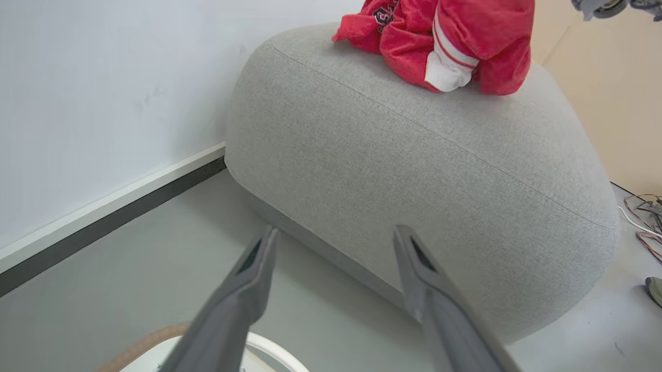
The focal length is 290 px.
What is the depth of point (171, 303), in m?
0.417
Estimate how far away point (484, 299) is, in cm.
35.9
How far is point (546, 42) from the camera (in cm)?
115.7
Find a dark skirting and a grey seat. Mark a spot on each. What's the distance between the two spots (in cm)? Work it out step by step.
Dark skirting: pixel (88, 235), depth: about 43.0 cm
Grey seat: pixel (421, 164), depth: about 32.8 cm
Offset across the image: about 48.9 cm
Depth offset = 43.0 - 32.8 = 10.2 cm
Straight-line distance = sqrt(offset across the image^2 + depth offset^2) = sqrt(48.9^2 + 10.2^2) = 50.0 cm
